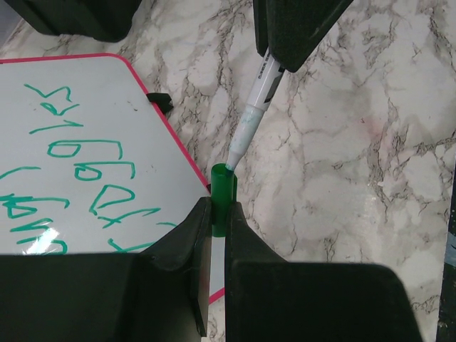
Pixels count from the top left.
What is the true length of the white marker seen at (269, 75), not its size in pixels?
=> ~49 millimetres.
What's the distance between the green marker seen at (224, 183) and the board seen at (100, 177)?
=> ~195 millimetres.
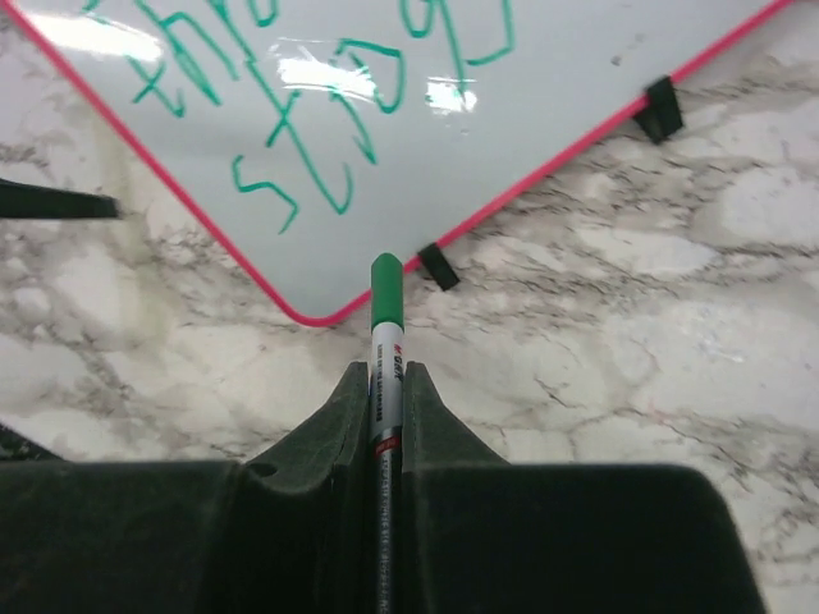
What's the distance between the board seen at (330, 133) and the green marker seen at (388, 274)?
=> ~125 millimetres.
